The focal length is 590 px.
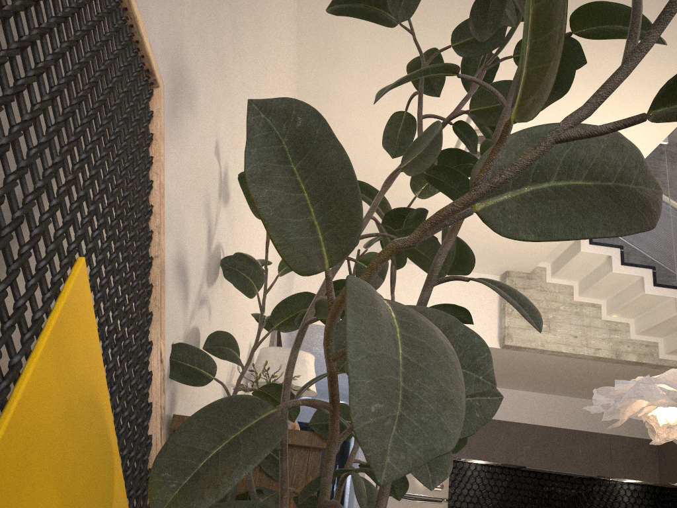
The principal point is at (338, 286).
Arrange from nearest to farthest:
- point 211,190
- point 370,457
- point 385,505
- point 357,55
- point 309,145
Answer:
point 370,457 < point 309,145 < point 385,505 < point 211,190 < point 357,55

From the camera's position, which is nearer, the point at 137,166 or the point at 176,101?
the point at 137,166

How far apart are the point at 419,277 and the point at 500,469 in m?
2.97

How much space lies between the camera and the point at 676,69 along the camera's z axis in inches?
132

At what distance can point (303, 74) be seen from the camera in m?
3.77

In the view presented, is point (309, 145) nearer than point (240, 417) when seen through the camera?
Yes

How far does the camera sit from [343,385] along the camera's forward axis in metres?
9.09

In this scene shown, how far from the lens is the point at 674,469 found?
23.1 feet

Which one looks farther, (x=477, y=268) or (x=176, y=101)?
(x=477, y=268)

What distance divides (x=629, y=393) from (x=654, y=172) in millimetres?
4489

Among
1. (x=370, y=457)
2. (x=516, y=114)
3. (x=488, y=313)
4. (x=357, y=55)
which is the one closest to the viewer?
(x=370, y=457)

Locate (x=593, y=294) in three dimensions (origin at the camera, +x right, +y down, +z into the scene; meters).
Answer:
(2.64, 0.08, 6.07)

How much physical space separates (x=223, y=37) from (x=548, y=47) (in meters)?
1.41

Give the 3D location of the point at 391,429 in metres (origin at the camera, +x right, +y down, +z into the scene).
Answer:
(0.04, 0.09, 0.39)

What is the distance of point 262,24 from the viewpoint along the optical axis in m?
2.23

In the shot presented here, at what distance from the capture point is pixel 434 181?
1.38 m

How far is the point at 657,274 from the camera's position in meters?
6.35

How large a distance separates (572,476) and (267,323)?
684 cm

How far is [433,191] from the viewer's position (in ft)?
5.16

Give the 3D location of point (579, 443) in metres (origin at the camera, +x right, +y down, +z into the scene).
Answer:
(3.04, 1.98, 7.38)

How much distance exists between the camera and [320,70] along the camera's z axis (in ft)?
12.2

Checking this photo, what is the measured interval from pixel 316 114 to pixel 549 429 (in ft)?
25.1

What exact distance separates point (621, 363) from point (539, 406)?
1940 millimetres
